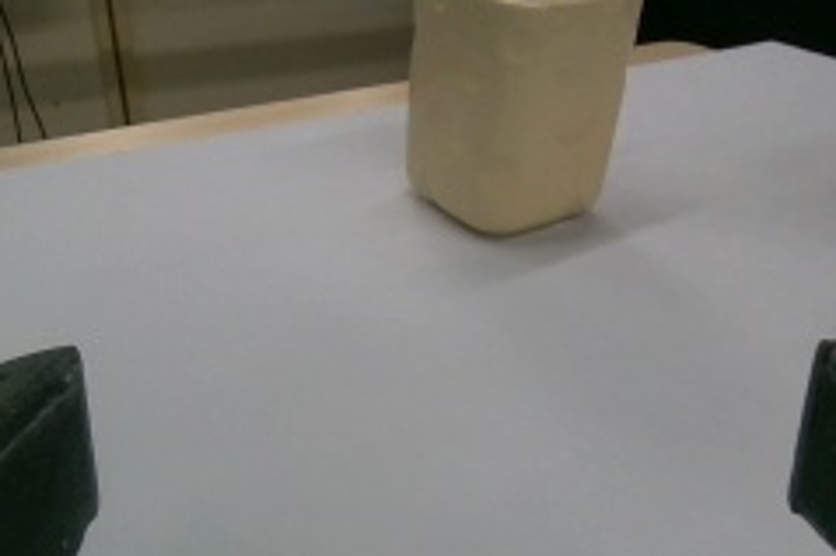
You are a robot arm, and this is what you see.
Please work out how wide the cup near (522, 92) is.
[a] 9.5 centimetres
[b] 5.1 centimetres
a
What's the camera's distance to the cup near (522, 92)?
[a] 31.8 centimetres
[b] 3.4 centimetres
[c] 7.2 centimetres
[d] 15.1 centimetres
a
